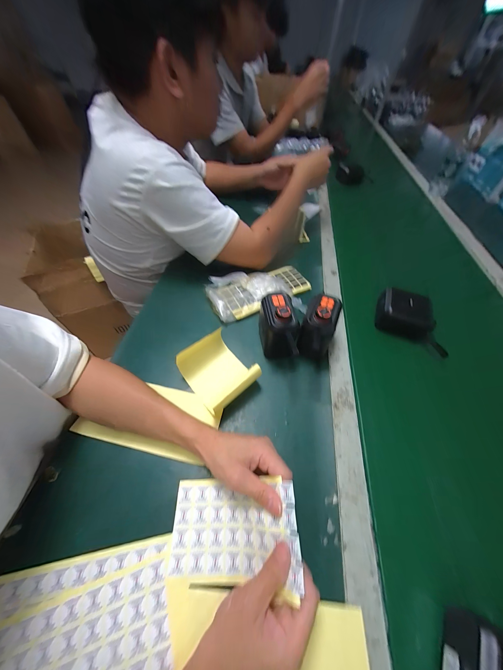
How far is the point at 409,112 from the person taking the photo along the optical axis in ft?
5.16

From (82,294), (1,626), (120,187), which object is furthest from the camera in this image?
(82,294)

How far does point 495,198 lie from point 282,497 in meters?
1.23

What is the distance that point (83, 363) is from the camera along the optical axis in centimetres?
30.2

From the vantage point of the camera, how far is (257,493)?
0.797ft

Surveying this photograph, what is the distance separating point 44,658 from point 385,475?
0.55 meters

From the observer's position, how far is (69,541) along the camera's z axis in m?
0.26

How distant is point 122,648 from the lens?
0.22 meters

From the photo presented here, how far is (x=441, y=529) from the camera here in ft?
1.32

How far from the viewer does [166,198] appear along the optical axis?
1.357 feet

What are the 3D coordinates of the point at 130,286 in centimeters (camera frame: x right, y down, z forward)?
(-33.0, -13.3, 61.3)

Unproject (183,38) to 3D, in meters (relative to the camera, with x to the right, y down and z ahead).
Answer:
(-0.091, -0.394, 0.298)

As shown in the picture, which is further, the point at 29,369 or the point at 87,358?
the point at 87,358

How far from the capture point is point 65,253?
40.36 inches

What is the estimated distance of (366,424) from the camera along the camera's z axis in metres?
0.52

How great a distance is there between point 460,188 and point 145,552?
5.030 feet

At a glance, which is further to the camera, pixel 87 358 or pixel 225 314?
pixel 225 314

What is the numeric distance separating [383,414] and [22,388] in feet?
2.04

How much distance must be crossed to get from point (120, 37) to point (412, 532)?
40.57 inches

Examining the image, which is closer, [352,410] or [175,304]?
[352,410]

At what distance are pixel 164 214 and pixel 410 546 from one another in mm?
758

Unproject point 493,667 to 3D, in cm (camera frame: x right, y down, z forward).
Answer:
(20.5, 28.2, 19.0)

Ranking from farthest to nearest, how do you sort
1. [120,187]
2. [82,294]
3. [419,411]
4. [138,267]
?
1. [82,294]
2. [138,267]
3. [419,411]
4. [120,187]
